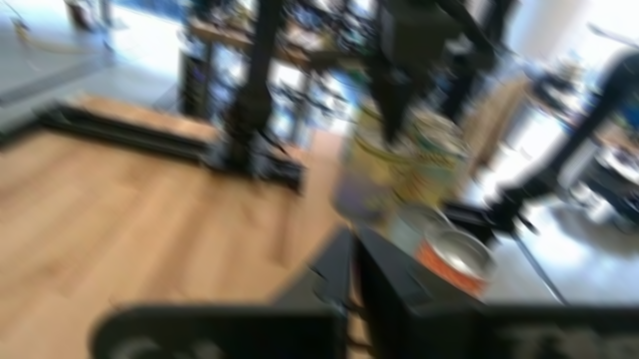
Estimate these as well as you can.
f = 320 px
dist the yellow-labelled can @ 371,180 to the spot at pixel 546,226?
Around 305 centimetres.

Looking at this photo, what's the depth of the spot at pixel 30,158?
Around 53 centimetres.

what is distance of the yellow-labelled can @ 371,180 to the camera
Around 36 centimetres.

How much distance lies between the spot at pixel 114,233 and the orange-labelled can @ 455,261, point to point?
Around 44 centimetres.

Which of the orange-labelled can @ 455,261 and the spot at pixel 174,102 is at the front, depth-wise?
The orange-labelled can @ 455,261.

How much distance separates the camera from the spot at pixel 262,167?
Around 66 centimetres.

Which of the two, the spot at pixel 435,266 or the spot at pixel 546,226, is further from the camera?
The spot at pixel 546,226.

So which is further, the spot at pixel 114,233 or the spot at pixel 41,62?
The spot at pixel 41,62.

